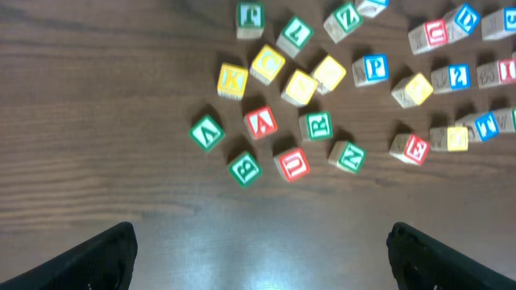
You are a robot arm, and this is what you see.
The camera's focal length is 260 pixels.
**Question:** How far must I translate sideways so my jaws align with the wooden cube located at column 413, row 91?
**Answer:** Looks like 0.191 m right.

**Question:** In this picture, how far from the camera is the block located at column 268, row 64?
**Answer:** Maybe 0.298 m.

**Question:** how far is the wooden cube located at column 413, row 91 in front of gripper along the direction its pointing
**Answer:** Roughly 0.252 m ahead of the tips.

**Question:** What vertical jog, in the gripper frame, puts the fingertips in line with the block located at column 268, row 64?
**Answer:** Roughly 0.024 m up.

